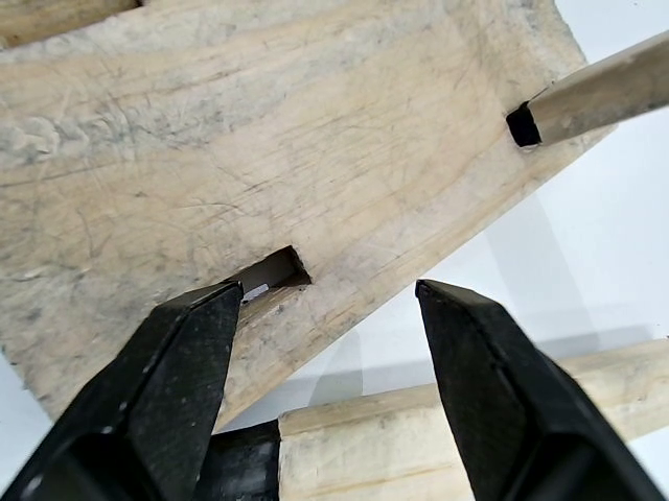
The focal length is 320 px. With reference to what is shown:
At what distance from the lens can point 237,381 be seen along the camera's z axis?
0.329ft

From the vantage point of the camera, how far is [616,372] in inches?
5.44

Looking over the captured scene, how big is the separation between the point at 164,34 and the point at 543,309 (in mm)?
188

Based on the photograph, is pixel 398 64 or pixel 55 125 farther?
pixel 398 64

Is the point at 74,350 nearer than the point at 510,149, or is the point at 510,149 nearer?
the point at 74,350

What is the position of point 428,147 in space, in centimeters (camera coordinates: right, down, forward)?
(3.9, -5.0, 12.7)

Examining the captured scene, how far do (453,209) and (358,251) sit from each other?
1.75 inches

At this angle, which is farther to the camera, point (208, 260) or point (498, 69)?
point (498, 69)

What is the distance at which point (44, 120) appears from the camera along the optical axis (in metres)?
0.090

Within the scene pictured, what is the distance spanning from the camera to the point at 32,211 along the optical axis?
0.287 ft

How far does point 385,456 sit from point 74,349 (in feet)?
0.338

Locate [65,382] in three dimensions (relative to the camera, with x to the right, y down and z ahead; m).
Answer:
(-0.072, 0.030, 0.086)

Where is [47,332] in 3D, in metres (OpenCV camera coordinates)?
(-0.076, 0.016, 0.085)

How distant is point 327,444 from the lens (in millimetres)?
108

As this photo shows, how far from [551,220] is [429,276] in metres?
0.075

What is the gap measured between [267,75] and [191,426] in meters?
0.110

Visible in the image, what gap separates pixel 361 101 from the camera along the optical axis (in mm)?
120

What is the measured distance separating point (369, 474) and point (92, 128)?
5.58 inches

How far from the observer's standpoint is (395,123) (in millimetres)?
124

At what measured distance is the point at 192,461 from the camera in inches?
2.74

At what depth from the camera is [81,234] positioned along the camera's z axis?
0.091 meters
